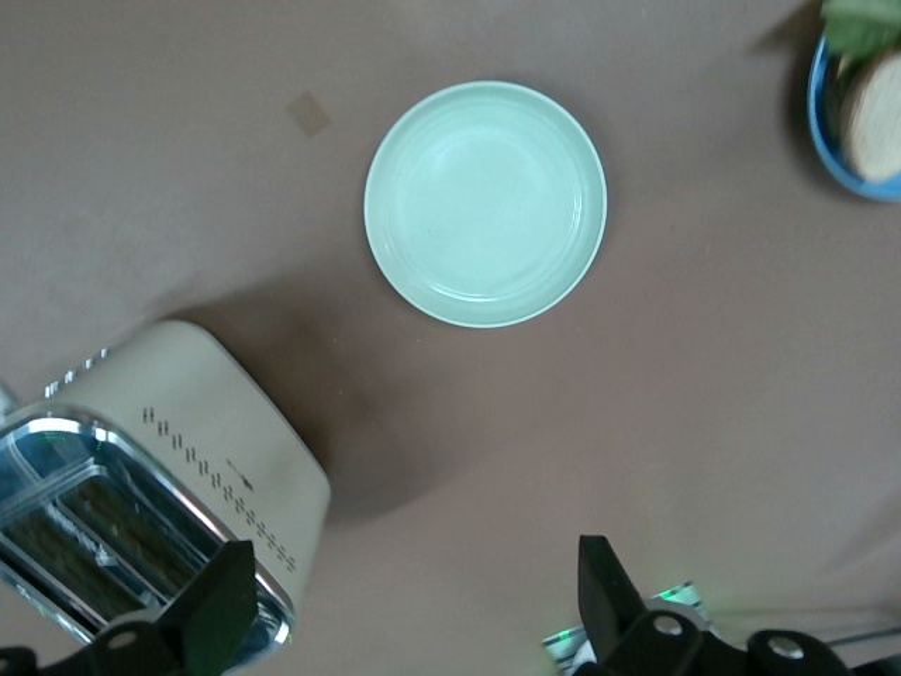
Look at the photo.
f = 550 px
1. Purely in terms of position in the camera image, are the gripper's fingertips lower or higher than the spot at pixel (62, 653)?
The gripper's fingertips are higher in the camera image.
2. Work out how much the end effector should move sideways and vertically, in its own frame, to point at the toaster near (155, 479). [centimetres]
It's 18.5 cm left and 4.3 cm down in the gripper's frame.
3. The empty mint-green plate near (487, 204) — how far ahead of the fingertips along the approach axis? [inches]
Still 12.3 in.
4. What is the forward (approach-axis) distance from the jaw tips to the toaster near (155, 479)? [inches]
Still 7.3 in.
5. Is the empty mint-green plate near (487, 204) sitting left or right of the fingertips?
right
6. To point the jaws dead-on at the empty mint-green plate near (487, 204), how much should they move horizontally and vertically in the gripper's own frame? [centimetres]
Go 3.8 cm right and 15.3 cm up.
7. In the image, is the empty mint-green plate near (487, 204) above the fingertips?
Yes.
